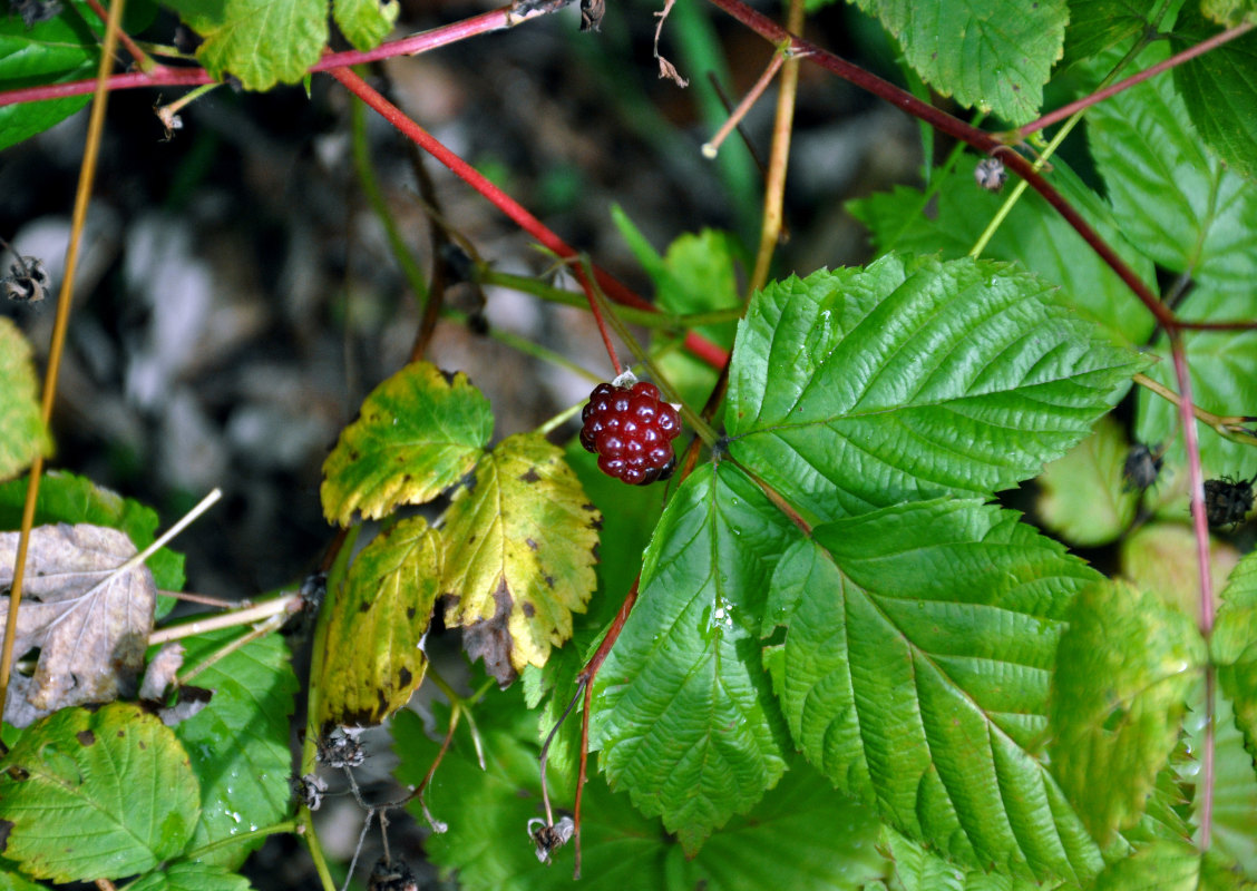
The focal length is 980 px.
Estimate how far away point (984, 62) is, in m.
0.14
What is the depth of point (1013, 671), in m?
0.13
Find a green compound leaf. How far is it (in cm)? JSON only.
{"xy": [914, 383], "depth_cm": 13.9}
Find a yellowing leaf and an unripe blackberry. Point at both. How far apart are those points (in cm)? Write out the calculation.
Yellowing leaf: pixel (519, 555), depth ~ 14.5 cm
Unripe blackberry: pixel (631, 431), depth ~ 13.8 cm
Gap in the image plane ~ 2.4 cm
Depth gap = 14.5 - 13.8 = 0.7 cm
Total distance = sqrt(gap in the image plane**2 + depth gap**2) = sqrt(2.4**2 + 0.7**2) = 2.5 cm
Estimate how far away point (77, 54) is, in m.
0.15
